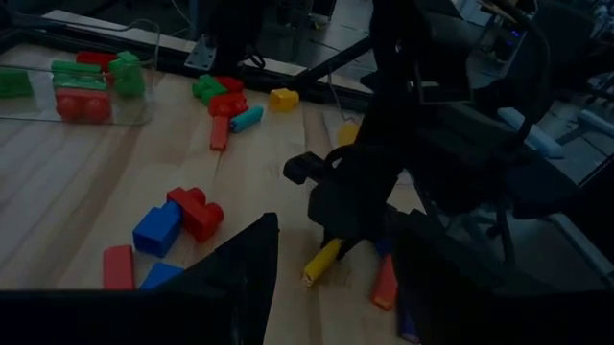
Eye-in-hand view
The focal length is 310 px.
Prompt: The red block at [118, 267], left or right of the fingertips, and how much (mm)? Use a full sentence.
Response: Compared with the fingertips, the red block at [118, 267] sits off to the side by 193 mm left.

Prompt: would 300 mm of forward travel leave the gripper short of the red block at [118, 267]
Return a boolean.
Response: false

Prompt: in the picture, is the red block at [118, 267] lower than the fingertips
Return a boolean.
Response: True.

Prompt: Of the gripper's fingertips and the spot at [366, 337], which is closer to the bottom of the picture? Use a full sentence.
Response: The spot at [366, 337] is nearer the bottom of the picture than the gripper's fingertips.

